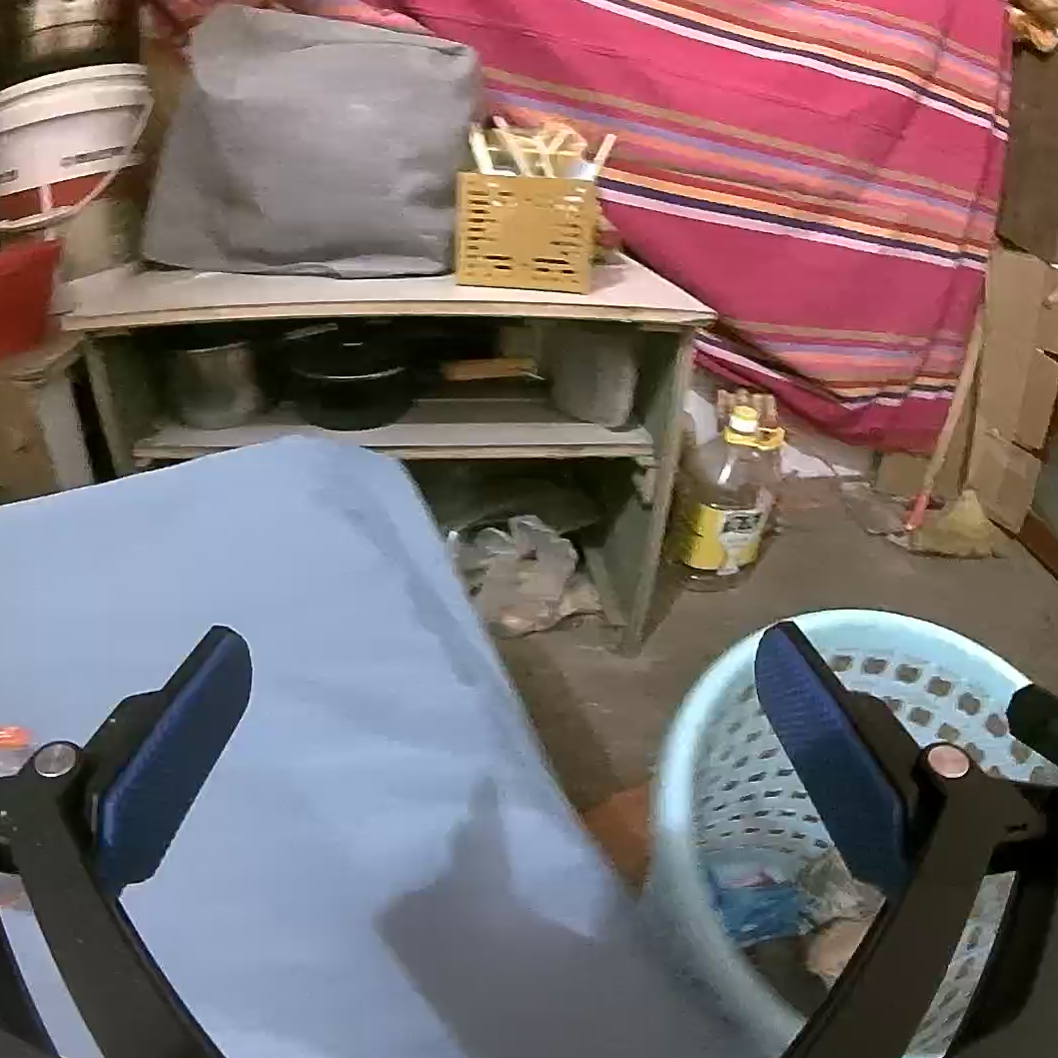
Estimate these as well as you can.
Before I do anything, I need to know how wide the basket at (518,230) is. Give it in mm. 158 mm.
Do you think the striped red cloth at (775,9) or the basket at (518,230) is closer to the camera? The basket.
